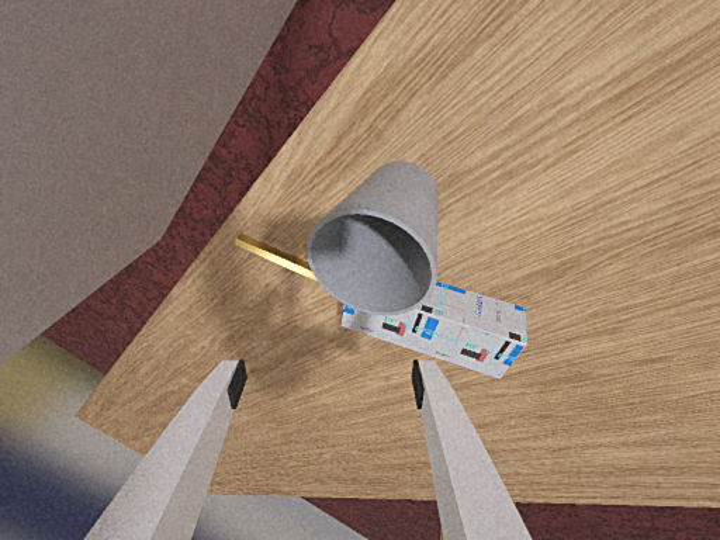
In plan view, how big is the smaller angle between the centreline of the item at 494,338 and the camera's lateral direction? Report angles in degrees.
about 7°
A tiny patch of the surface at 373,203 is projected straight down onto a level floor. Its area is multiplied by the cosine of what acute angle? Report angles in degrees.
about 83°
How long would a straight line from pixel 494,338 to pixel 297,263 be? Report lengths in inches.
about 7.9 inches
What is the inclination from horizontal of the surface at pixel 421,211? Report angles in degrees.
about 82°
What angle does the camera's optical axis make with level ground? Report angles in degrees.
about 45°
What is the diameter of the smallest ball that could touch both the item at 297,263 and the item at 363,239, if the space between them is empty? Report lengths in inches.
about 3.5 inches
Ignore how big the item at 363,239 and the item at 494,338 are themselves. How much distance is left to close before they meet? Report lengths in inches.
about 1.7 inches
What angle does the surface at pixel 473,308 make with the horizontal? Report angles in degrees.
about 90°
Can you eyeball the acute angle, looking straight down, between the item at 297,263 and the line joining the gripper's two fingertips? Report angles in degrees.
about 15°
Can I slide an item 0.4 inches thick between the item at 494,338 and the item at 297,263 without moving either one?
yes
